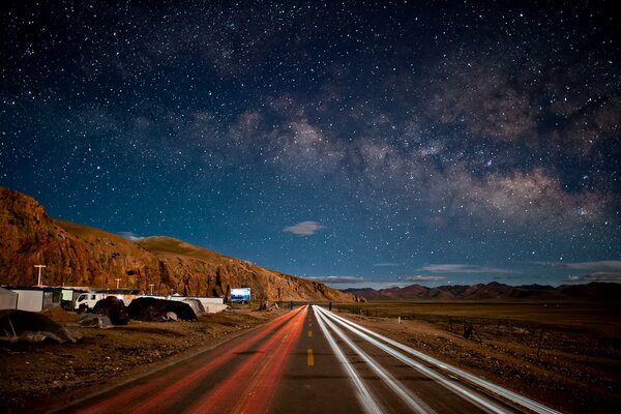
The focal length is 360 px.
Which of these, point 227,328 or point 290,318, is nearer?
point 227,328

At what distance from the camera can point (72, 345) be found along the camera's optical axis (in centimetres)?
1491

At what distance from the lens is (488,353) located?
18047 mm

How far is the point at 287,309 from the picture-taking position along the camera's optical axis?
72125mm

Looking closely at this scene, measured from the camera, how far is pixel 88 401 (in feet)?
23.3

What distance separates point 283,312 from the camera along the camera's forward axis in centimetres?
6216

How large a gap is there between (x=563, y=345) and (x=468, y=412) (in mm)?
27901

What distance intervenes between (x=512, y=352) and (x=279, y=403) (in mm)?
19467

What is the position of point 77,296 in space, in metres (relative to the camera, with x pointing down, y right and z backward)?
(10.73, -27.97, -43.12)

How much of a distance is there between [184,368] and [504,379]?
29.7 ft

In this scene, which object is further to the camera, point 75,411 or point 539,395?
point 539,395

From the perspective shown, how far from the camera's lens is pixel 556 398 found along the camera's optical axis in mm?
8070

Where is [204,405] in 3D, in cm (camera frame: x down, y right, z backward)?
(369, -198, -671)

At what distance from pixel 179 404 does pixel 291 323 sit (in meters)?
25.7

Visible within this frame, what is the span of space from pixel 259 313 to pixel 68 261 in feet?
141

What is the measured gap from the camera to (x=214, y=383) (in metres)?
8.49

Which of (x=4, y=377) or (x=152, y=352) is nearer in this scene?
(x=4, y=377)

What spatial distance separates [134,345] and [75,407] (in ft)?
35.2

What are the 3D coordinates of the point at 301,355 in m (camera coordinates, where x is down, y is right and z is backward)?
(5.36, -0.32, -12.99)

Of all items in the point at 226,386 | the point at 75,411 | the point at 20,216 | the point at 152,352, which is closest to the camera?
the point at 75,411

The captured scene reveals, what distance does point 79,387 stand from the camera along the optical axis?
837 centimetres

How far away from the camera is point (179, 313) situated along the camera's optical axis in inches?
1261

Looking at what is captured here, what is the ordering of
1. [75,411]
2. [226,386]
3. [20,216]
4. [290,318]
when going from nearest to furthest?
[75,411]
[226,386]
[290,318]
[20,216]
